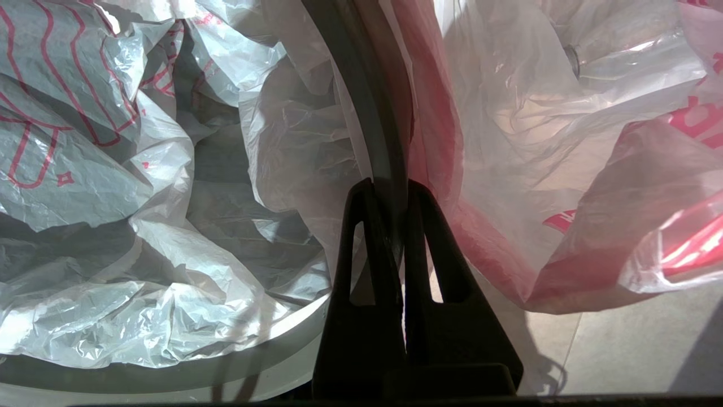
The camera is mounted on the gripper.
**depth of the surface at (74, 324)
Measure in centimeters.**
Along the camera's viewing axis, the surface at (74, 324) is 16.0 cm out.

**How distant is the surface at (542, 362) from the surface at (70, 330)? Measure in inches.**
The surface at (70, 330) and the surface at (542, 362) are 24.0 in apart.

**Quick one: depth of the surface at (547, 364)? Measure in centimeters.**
The surface at (547, 364) lies at roughly 57.0 cm from the camera.

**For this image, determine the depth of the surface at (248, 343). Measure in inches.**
The z-distance from the camera to the surface at (248, 343) is 6.9 in.

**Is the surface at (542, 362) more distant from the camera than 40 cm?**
Yes

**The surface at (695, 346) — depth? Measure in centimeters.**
Seen from the camera, the surface at (695, 346) lies at a depth of 53.3 cm.

